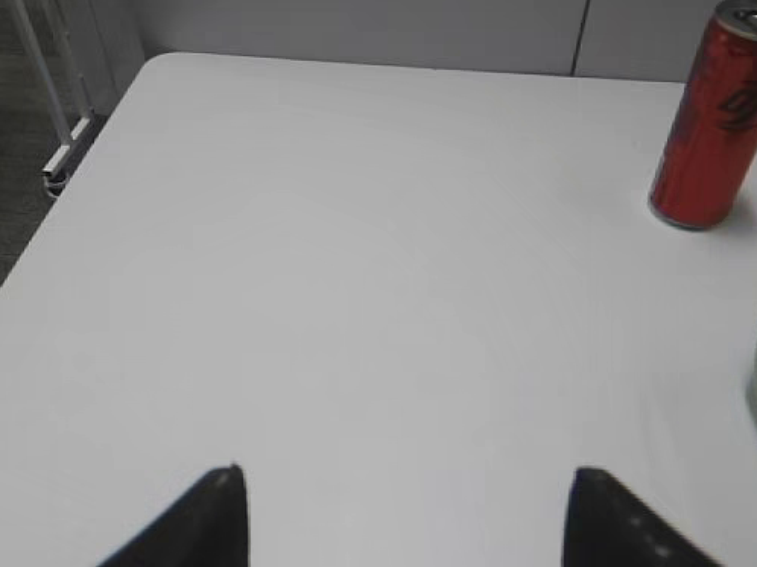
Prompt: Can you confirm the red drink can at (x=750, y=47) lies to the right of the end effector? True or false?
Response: True.

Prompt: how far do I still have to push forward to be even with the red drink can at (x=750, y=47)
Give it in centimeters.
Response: About 36.1 cm along the axis.

